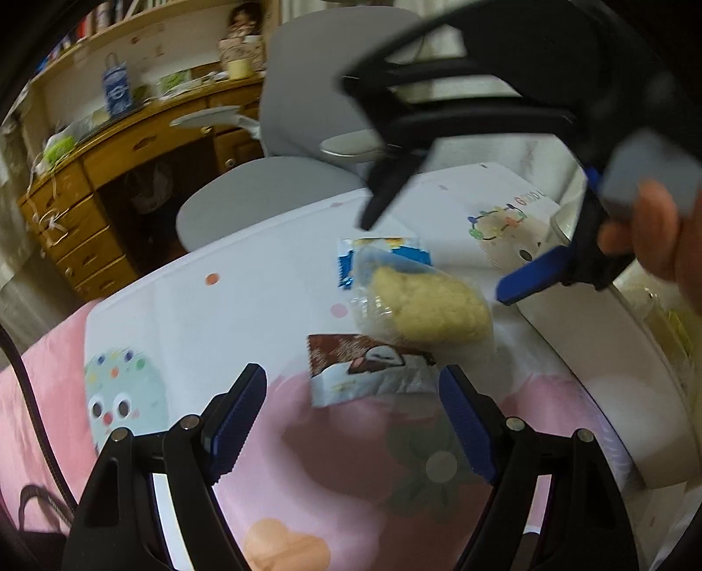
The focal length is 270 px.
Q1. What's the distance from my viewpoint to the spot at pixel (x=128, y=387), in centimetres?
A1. 15 cm

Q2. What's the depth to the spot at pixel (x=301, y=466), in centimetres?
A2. 13 cm

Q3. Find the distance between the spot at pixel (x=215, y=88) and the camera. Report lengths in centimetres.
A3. 61 cm

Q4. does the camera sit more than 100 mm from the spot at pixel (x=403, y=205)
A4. yes

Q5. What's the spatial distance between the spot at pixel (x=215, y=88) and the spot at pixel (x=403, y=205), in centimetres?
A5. 85 cm

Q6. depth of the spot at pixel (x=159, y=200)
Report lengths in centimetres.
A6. 100 cm

